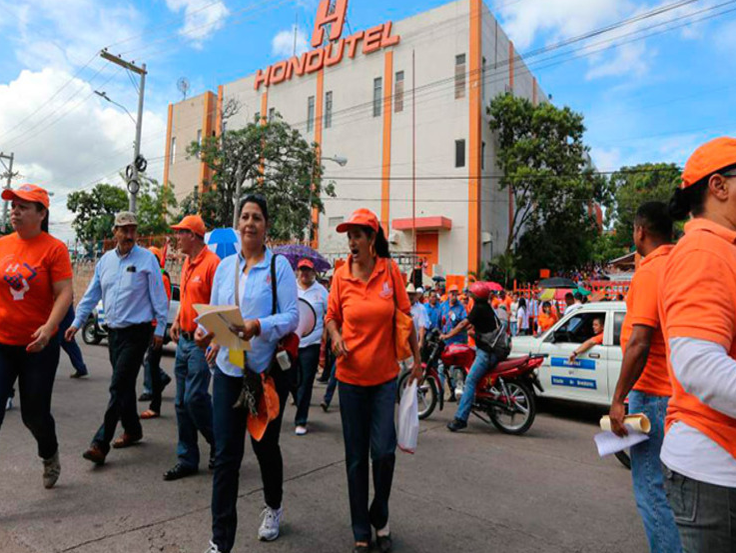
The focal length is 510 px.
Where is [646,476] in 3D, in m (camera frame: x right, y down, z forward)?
(1.45, 1.04, 2.69)

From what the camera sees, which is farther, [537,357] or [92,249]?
[92,249]

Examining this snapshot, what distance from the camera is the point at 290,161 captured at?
1022 inches

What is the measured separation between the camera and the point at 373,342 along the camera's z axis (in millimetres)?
3135

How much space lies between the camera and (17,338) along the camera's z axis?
3.47 meters

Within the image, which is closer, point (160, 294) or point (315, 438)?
point (160, 294)

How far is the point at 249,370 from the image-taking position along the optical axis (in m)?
2.90

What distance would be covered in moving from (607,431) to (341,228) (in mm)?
1979

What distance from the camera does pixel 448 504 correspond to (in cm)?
395

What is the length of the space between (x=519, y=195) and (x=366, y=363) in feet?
95.8

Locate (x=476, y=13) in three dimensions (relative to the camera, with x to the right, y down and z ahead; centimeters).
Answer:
(564, -1363, 2660)

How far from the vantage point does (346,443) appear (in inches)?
125

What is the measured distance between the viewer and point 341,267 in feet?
11.1

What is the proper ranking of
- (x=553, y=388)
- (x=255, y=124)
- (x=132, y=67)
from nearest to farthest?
1. (x=553, y=388)
2. (x=132, y=67)
3. (x=255, y=124)

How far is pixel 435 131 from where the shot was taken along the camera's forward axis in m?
28.0

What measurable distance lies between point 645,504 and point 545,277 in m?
23.2

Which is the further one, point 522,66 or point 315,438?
point 522,66

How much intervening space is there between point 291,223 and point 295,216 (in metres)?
0.41

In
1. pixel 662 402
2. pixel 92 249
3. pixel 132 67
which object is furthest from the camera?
pixel 92 249

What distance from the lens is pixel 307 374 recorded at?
20.3ft

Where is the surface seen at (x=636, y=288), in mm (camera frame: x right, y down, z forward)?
(1457, 64, 2798)

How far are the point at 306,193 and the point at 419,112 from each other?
26.7 ft

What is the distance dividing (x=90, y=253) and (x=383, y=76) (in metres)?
20.2
